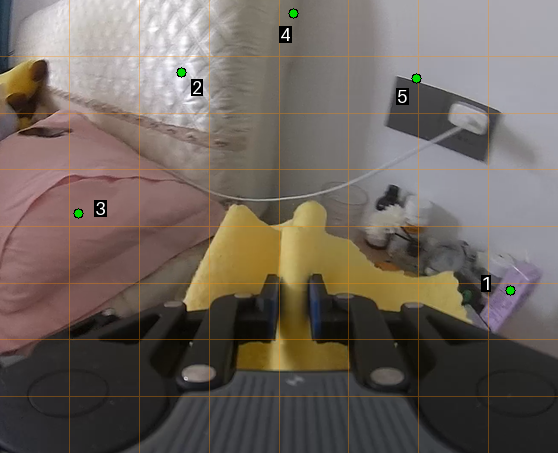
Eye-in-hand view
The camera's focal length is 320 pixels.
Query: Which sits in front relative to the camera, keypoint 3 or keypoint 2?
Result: keypoint 3
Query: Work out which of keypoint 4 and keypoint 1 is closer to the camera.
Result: keypoint 1
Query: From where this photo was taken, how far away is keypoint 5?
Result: 43.3 cm
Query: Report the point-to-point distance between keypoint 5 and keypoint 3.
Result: 53.2 cm
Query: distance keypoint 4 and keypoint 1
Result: 55.5 cm
